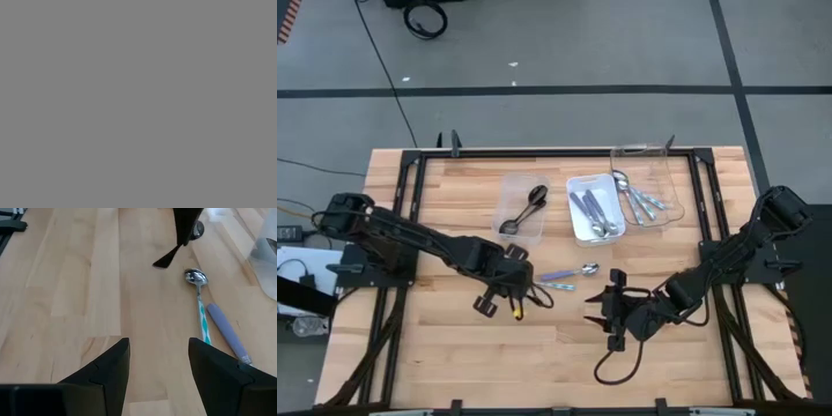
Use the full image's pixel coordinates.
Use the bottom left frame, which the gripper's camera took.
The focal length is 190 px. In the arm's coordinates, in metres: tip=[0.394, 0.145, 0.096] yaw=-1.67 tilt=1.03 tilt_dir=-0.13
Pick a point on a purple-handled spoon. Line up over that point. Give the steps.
Purple-handled spoon: pixel (227, 337)
Spot straight below the gripper: (149, 395)
Gap right in the image ~ 0.099 m
Gap up in the image ~ 0.070 m
Image right, in the arm's axes = (cos(yaw), sin(yaw)) = (cos(-1.67), sin(-1.67)) = (-0.099, -0.995)
Image up, in the arm's axes = (-sin(yaw), cos(yaw)) = (0.995, -0.099)
Move = gap right * image right + gap up * image up = 0.099 * (-0.099, -0.995) + 0.070 * (0.995, -0.099) = (0.060, -0.105) m
New position = tip + move = (0.394, 0.145) + (0.060, -0.105) = (0.454, 0.040) m
Distance to move = sqrt(0.060**2 + (-0.105)**2) = 0.121 m
Lined up before moving (within 0.02 m)? 0.121 >= 0.02, so no
